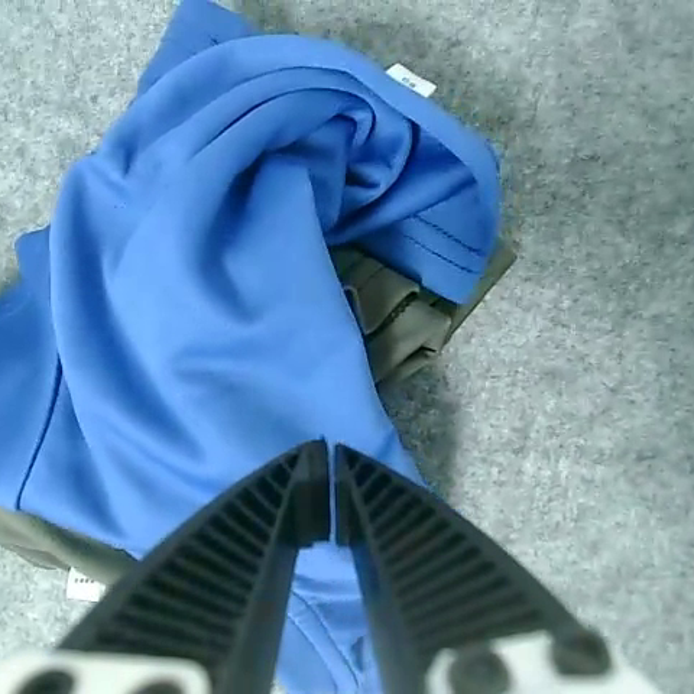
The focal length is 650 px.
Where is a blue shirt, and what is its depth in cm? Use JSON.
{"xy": [195, 288], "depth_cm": 15.7}
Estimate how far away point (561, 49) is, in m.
0.222
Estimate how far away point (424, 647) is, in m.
0.082
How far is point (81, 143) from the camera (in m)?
0.243
